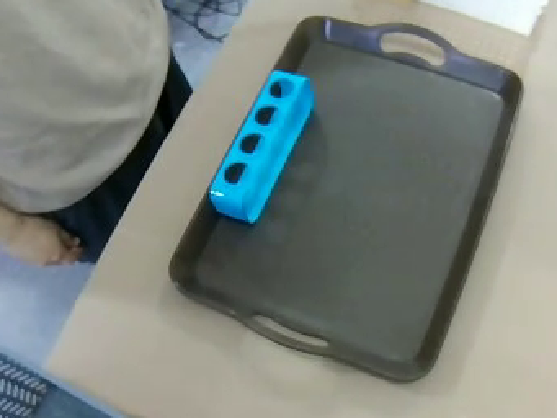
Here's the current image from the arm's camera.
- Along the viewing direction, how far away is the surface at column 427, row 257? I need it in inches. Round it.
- 24 inches
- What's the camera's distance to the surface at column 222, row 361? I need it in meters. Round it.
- 0.59 meters
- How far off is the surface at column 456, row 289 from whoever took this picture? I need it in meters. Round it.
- 0.56 meters
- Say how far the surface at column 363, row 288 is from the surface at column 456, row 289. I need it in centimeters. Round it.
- 10 centimeters
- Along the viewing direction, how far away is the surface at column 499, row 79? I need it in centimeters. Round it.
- 68 centimeters
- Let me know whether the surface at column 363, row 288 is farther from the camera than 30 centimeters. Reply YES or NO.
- YES
